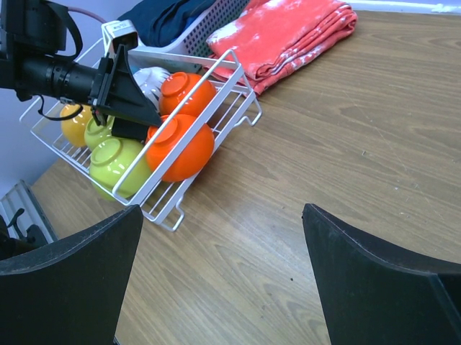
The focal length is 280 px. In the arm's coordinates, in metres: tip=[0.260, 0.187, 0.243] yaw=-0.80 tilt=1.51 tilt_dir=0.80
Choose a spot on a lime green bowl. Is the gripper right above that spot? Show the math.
Lime green bowl: at (114, 154)
Where the gripper would land: (303, 299)
Gap right in the image ~ -0.231 m
Gap up in the image ~ 0.202 m
Image right, in the arm's axes = (cos(yaw), sin(yaw)) = (cos(-0.80), sin(-0.80)) = (0.697, -0.717)
Image up, in the arm's axes = (-sin(yaw), cos(yaw)) = (0.717, 0.697)
Move = gap right * image right + gap up * image up = -0.231 * (0.697, -0.717) + 0.202 * (0.717, 0.697) = (-0.016, 0.306) m
Target = tip + move = (0.260, 0.187) + (-0.016, 0.306) = (0.244, 0.493) m
Length of the move = sqrt((-0.016)**2 + 0.306**2) = 0.306 m
Lined up (within 0.02 m)? 0.306 >= 0.02, so no
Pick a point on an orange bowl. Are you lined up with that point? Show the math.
Orange bowl: at (197, 152)
Where the gripper would land: (303, 299)
Gap right in the image ~ -0.104 m
Gap up in the image ~ 0.189 m
Image right, in the arm's axes = (cos(yaw), sin(yaw)) = (cos(-0.80), sin(-0.80)) = (0.697, -0.717)
Image up, in the arm's axes = (-sin(yaw), cos(yaw)) = (0.717, 0.697)
Move = gap right * image right + gap up * image up = -0.104 * (0.697, -0.717) + 0.189 * (0.717, 0.697) = (0.063, 0.206) m
Target = tip + move = (0.260, 0.187) + (0.063, 0.206) = (0.323, 0.393) m
Length of the move = sqrt(0.063**2 + 0.206**2) = 0.215 m
Lined up (within 0.02 m)? 0.215 >= 0.02, so no
